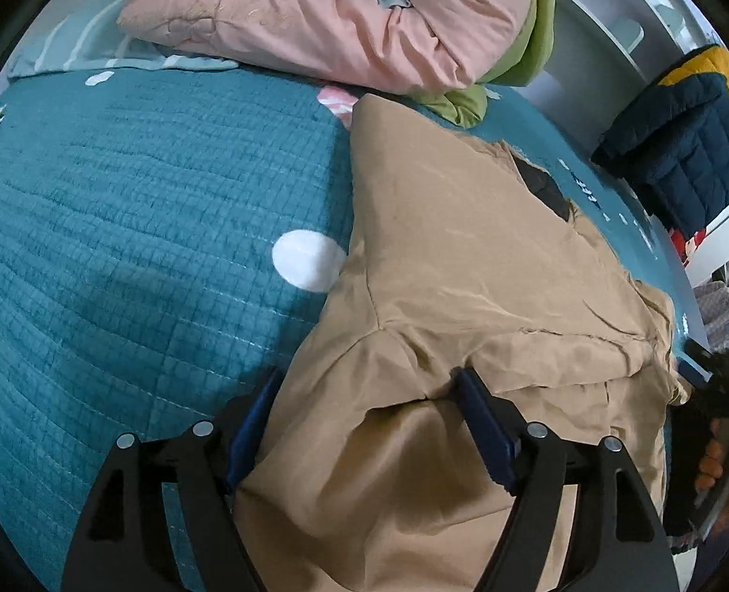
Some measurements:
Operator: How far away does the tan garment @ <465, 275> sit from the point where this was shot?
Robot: about 13.3cm
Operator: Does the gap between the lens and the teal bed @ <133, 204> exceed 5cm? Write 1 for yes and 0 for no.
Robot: 1
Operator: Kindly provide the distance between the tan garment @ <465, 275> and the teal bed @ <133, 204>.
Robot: about 18.6cm
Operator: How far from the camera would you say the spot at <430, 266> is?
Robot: about 12.7cm
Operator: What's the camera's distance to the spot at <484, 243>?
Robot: about 14.9cm
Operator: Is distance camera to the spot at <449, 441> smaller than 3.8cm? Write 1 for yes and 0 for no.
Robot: 0
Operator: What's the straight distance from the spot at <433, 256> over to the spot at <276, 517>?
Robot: about 12.3cm
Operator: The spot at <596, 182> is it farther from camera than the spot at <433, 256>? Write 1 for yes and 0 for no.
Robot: 1
